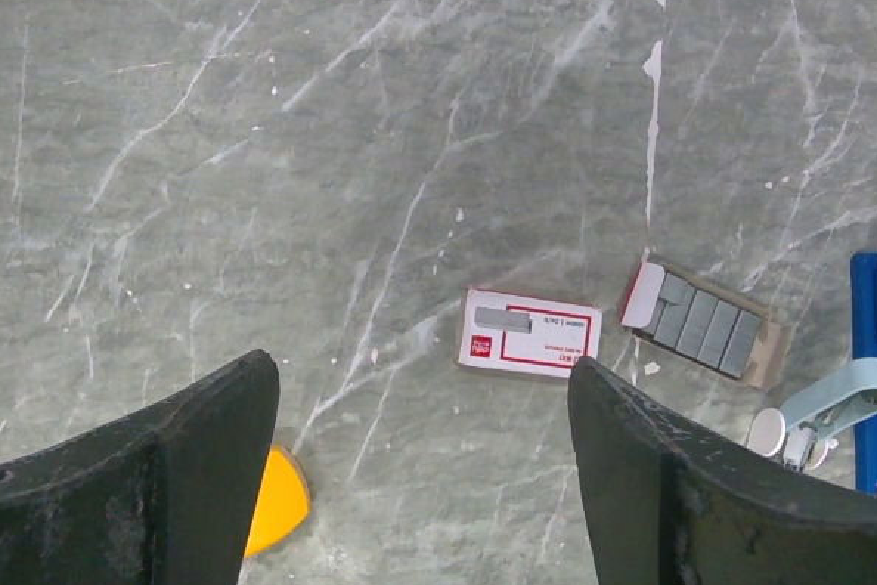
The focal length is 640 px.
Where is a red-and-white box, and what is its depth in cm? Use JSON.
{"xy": [529, 334], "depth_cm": 31.2}
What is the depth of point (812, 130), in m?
0.355
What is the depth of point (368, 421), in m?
0.316
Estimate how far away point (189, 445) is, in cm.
9.8
